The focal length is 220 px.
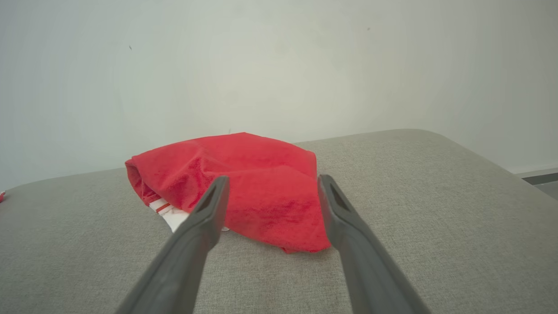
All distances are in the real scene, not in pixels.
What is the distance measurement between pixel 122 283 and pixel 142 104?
535mm

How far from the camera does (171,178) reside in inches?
9.33

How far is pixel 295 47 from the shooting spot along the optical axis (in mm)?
563

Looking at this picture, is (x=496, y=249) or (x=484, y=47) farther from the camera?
(x=484, y=47)

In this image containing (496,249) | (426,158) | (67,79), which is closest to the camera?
(496,249)

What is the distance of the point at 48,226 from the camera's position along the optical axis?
30.7cm

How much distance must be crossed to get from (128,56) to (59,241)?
48.1cm

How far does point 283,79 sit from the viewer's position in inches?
23.25

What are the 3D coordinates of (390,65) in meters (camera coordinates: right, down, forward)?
(0.286, -0.233, 0.573)

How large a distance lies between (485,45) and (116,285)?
0.87m

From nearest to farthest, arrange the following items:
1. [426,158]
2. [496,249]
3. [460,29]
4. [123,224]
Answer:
[496,249] → [123,224] → [426,158] → [460,29]

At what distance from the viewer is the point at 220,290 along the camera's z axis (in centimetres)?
19.2

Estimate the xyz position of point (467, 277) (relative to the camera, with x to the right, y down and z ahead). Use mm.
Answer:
(161, 102, 169)

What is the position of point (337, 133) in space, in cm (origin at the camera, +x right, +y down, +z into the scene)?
(17.0, -6.8, 64.2)

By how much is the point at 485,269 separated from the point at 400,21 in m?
0.57

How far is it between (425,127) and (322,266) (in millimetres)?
608

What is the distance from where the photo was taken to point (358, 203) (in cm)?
26.6

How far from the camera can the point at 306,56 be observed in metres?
0.57

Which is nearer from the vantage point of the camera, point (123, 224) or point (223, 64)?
point (123, 224)

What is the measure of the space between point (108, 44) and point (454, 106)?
92.9 centimetres

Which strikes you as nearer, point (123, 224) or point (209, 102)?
point (123, 224)

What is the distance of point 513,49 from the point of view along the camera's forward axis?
544 millimetres

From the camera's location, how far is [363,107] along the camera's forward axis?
61.4 cm
